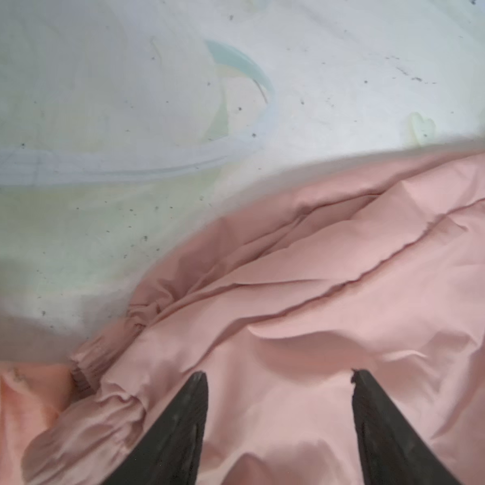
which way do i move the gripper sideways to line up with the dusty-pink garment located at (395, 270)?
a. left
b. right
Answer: b
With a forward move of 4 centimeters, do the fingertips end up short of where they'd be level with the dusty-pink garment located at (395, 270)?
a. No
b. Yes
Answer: b
